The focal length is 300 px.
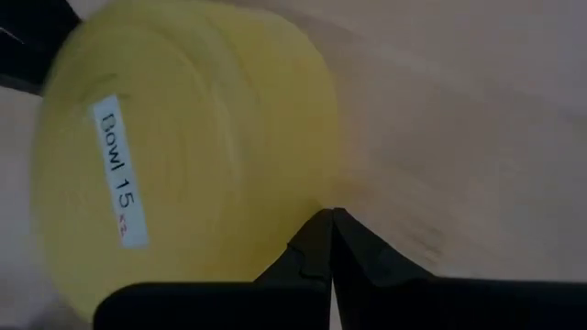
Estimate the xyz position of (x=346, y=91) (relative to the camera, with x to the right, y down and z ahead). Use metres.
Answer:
(0.022, -0.032, 0.128)

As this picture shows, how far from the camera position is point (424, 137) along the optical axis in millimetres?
117

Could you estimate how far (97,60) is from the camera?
116 mm

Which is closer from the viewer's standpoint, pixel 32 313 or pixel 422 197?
pixel 422 197

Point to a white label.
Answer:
(120, 172)

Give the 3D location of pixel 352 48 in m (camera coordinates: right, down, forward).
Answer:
(0.025, -0.050, 0.126)

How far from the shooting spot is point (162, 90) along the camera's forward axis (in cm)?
11.0

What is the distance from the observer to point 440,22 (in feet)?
0.37

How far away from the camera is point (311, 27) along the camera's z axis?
0.13 m

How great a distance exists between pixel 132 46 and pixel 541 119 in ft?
0.49

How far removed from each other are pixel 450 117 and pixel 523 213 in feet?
0.14

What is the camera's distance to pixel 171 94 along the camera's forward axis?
110 millimetres

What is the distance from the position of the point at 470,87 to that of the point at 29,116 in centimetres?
27.5

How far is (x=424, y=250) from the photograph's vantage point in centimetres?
11.7

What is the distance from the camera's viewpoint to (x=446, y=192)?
0.374 ft

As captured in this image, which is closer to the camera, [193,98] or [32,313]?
[193,98]

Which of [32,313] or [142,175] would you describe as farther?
[32,313]

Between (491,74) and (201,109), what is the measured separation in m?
0.11
